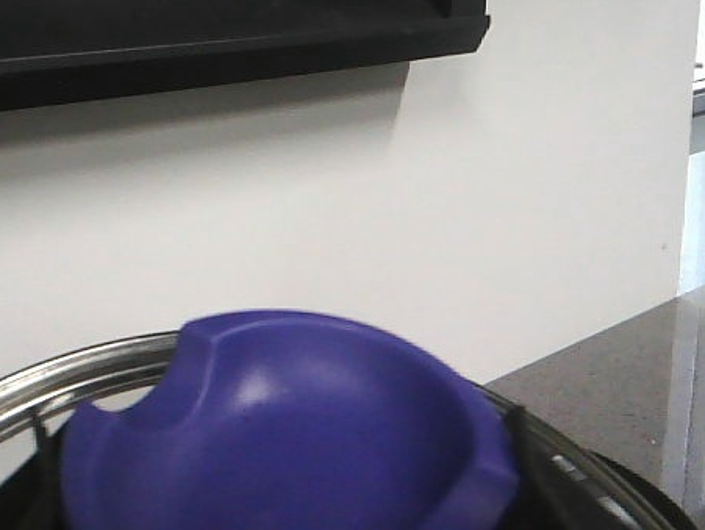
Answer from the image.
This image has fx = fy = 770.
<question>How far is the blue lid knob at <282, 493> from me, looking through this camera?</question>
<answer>Roughly 10.6 cm.</answer>
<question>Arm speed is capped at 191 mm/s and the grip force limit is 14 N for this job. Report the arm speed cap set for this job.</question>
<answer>The arm speed is capped at 191 mm/s.</answer>
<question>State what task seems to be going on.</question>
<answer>Reaching for or handling a lid</answer>
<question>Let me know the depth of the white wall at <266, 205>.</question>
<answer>Roughly 50.6 cm.</answer>
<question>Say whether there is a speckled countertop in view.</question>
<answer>Yes, a speckled countertop is visible on the right.</answer>
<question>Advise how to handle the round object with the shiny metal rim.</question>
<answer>Grip it firmly at the raised part in the middle and keep it level while lifting.</answer>
